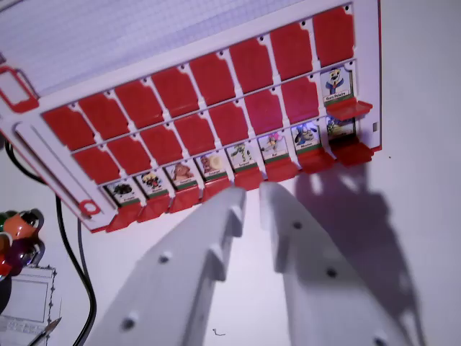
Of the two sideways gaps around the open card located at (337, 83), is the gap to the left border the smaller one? no
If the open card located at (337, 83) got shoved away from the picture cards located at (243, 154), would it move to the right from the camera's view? yes
